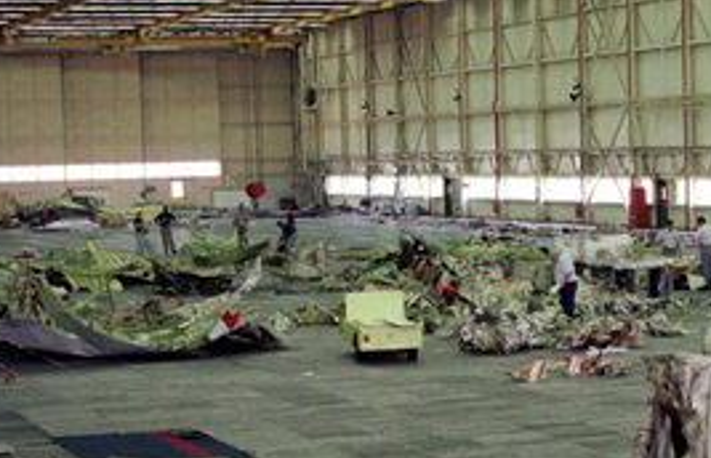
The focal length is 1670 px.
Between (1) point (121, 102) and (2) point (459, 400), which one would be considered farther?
(1) point (121, 102)

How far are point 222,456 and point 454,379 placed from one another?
6.42 meters

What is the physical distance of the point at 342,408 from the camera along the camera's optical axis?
20065 mm

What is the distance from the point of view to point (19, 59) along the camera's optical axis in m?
80.5

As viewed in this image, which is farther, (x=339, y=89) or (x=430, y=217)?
(x=339, y=89)

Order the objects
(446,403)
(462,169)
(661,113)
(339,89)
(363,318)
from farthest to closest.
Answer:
(339,89), (462,169), (661,113), (363,318), (446,403)

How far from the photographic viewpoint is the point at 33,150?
265 ft

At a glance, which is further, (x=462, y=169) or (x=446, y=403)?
(x=462, y=169)

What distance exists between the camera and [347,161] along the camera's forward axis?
78.5 metres

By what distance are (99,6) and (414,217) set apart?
14.3 meters

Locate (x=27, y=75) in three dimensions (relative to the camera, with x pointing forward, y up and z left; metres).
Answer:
(80.76, 7.07, 15.13)

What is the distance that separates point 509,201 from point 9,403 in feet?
137

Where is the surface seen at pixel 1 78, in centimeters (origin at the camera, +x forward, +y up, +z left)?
(8064, 691, 1631)

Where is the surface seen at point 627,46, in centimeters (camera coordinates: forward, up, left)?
(5334, 587, -869)

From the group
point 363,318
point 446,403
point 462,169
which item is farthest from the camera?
point 462,169

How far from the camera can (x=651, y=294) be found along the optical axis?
108ft

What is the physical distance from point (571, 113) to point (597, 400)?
126 ft

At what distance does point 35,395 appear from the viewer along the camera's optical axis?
72.6ft

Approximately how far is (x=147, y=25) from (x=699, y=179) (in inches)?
1163

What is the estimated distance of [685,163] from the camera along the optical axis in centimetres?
5082

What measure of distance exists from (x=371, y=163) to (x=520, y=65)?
52.4 ft

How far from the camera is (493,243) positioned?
4285 centimetres

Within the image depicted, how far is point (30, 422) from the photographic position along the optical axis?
64.7ft
